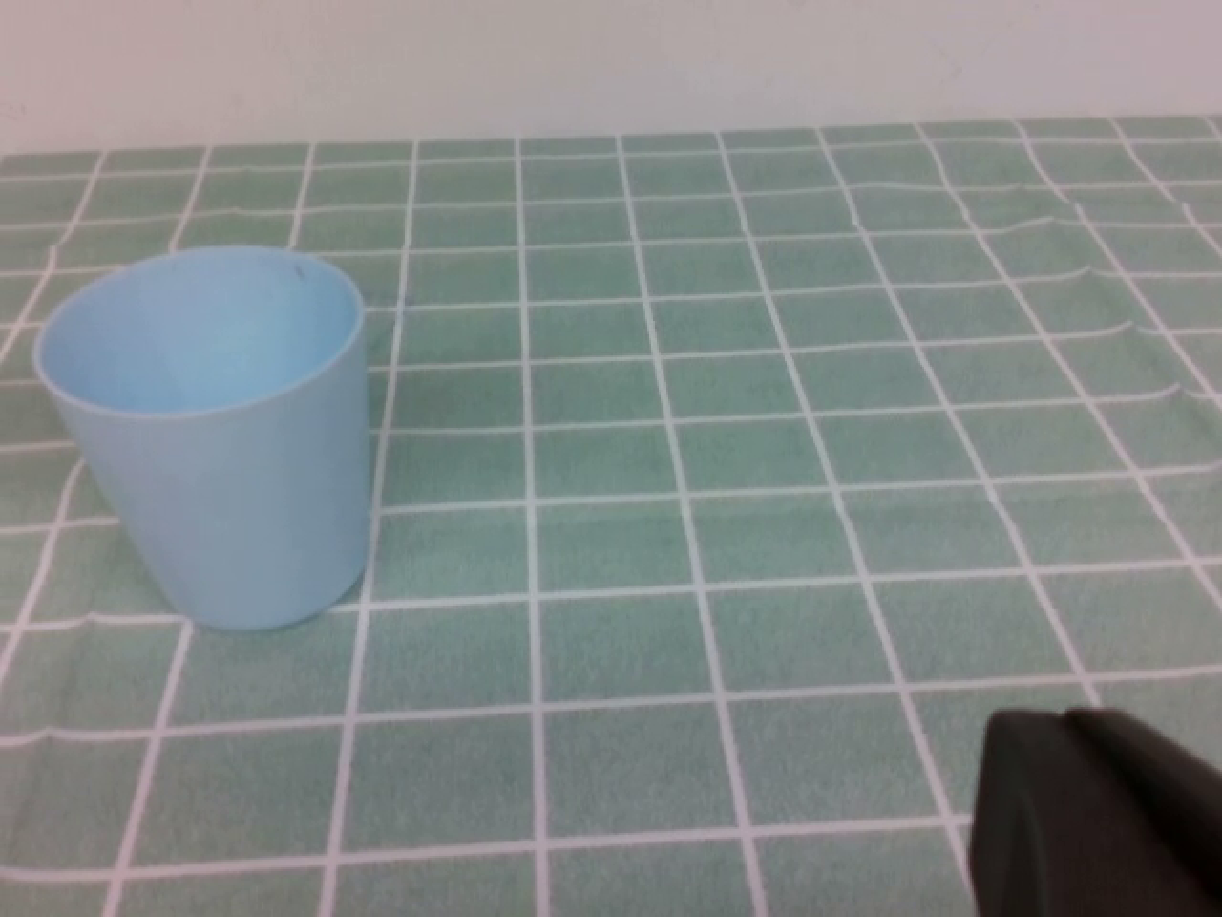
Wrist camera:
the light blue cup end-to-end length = 10.3 cm
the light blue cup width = 6.9 cm
